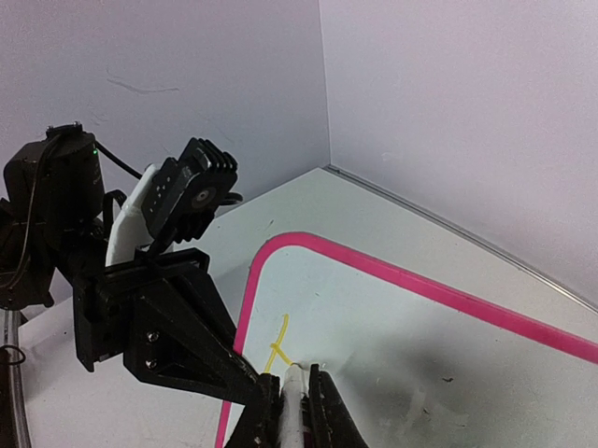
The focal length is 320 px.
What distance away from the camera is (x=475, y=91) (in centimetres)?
40.3

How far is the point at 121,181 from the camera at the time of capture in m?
0.48

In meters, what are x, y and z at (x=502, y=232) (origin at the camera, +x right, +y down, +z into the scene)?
(0.353, 0.014, 0.463)

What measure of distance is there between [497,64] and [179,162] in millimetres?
446

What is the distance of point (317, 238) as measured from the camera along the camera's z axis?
0.419 feet

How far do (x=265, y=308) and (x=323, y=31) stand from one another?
62.8cm

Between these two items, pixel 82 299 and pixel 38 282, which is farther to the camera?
pixel 38 282

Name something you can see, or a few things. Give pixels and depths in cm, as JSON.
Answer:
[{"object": "board", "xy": [430, 345], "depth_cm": 10.4}, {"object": "white marker", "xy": [294, 397], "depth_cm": 8.4}, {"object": "short yellow stroke", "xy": [277, 343], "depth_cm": 14.2}]

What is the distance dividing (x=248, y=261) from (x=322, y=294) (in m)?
0.38

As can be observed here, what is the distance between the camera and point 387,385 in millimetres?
111

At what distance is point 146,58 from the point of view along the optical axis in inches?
16.53

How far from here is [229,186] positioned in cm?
16.9

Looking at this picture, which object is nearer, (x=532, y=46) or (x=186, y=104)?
(x=532, y=46)

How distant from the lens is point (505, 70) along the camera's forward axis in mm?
347

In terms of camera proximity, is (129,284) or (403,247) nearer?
(129,284)

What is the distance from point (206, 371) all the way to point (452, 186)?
1.655 feet

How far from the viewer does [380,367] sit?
114mm

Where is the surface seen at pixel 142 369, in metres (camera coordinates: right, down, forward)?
(-0.087, 0.084, 0.161)
